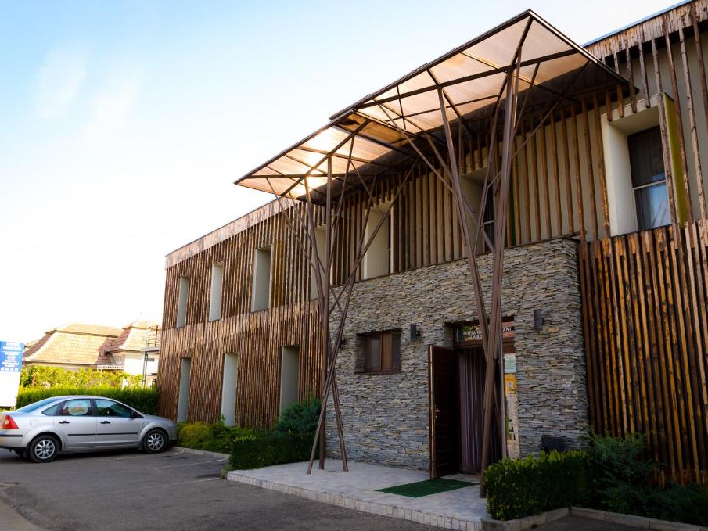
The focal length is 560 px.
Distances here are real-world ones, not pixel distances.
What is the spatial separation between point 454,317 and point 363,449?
11.3 feet

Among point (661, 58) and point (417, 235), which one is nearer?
point (661, 58)

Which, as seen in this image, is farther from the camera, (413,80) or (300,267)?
(300,267)

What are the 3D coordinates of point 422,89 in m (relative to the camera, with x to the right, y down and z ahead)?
(1.08, -2.77, 8.78)

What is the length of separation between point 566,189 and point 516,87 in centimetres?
233

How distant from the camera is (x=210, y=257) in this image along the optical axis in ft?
67.8

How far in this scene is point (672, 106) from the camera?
844 cm

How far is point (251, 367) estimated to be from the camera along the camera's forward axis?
54.9ft

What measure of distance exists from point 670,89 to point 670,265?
2.81 m

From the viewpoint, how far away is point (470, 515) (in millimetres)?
6531

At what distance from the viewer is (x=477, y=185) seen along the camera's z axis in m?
11.8

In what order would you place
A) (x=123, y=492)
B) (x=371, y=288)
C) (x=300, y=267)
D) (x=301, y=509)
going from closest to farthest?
(x=301, y=509) → (x=123, y=492) → (x=371, y=288) → (x=300, y=267)

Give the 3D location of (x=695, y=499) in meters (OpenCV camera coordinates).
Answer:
(3.79, 2.60, 6.17)

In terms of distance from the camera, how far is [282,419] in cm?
1287

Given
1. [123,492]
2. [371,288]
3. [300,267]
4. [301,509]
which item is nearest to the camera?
[301,509]

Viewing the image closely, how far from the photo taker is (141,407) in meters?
21.1

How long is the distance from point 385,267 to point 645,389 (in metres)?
7.03

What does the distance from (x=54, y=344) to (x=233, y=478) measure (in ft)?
127

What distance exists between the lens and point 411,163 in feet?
40.7

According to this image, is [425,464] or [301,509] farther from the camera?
[425,464]

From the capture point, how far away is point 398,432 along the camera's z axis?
1059 centimetres

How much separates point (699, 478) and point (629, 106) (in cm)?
544

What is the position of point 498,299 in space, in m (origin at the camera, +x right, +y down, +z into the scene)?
(2.00, 0.47, 7.69)
